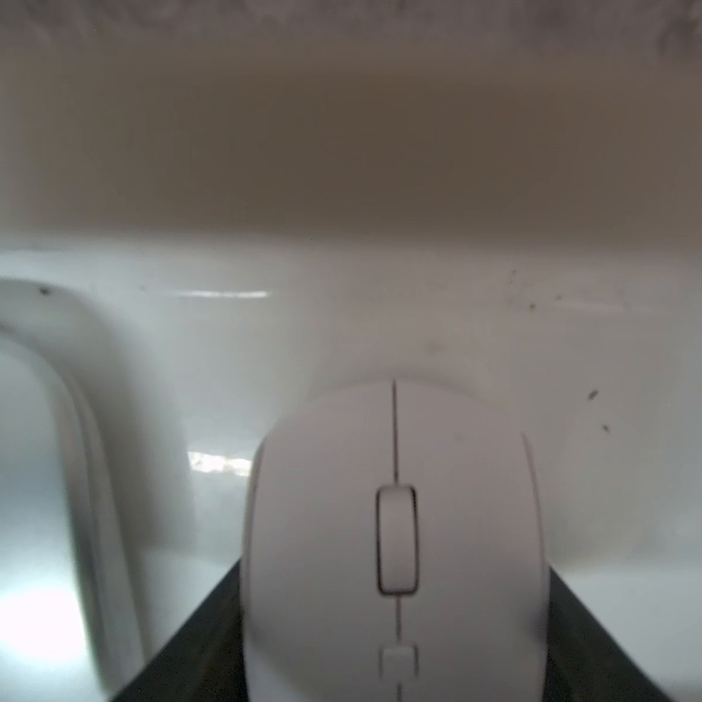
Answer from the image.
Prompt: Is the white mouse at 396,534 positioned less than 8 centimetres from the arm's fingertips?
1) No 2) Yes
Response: 2

